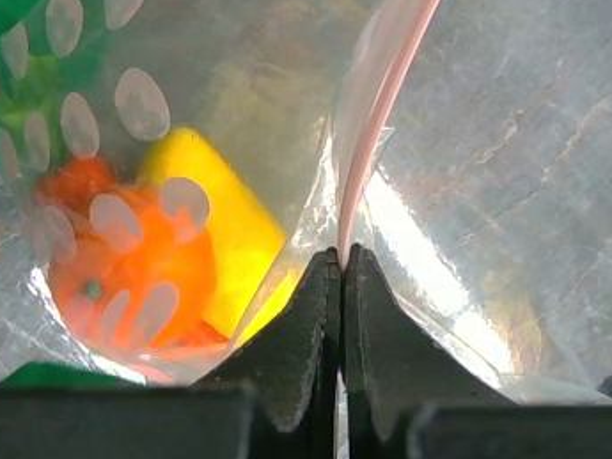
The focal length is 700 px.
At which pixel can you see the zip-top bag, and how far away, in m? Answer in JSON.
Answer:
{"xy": [556, 160], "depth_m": 0.441}

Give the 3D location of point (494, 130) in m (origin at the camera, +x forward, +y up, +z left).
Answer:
(0.431, 0.063, -0.119)

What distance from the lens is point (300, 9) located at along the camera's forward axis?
1.332ft

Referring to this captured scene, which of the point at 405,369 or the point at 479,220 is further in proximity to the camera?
the point at 479,220

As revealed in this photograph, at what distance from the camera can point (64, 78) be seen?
0.378 m

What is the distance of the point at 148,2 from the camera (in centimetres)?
39.3

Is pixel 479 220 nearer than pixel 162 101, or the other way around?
pixel 162 101

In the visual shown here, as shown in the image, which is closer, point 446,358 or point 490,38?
point 446,358

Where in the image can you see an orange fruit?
(130, 275)

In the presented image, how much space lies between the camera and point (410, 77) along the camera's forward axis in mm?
417

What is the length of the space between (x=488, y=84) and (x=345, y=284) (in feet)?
1.091

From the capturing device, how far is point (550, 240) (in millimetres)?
447

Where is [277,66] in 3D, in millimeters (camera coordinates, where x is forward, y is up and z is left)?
(406, 96, 16)

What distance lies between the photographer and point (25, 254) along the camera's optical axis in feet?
1.288

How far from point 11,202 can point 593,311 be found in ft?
1.203

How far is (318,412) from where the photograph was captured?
73 mm

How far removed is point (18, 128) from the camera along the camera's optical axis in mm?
374

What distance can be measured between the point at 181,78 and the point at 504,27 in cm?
20.1

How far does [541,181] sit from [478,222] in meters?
0.051
